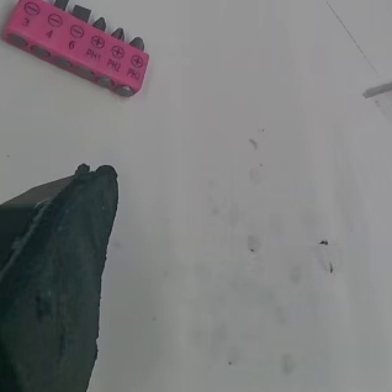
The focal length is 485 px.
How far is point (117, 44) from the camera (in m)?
0.17
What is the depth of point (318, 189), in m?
0.22
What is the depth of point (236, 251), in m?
0.18
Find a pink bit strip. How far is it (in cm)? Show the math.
Location: (79, 42)
Endpoints: (14, 8), (146, 74)
Size in pixels = √((146 - 14)² + (74 - 8)²) = 148 px
Physical size ≈ 4.7 cm
Distance from the camera = focal length × physical size / size in pixels = 485 × 4.7 / 148 = 15.4 cm
